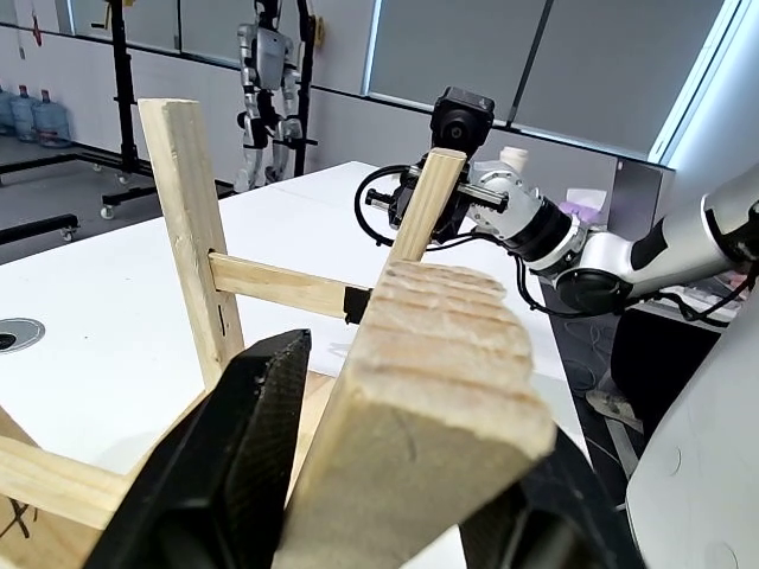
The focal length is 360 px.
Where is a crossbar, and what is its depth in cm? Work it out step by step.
Pixel: (279, 285)
Opposite edges: (211, 270), (344, 301)
Size in the image = √((344 − 211)² + (301 − 270)²) = 137 px
Physical size ≈ 8.7 cm
Depth = focal length × physical size / size in the image = 360 × 8.7 / 137 = 22.9 cm
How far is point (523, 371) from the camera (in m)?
0.065
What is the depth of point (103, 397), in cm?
30.3
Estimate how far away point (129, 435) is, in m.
0.280
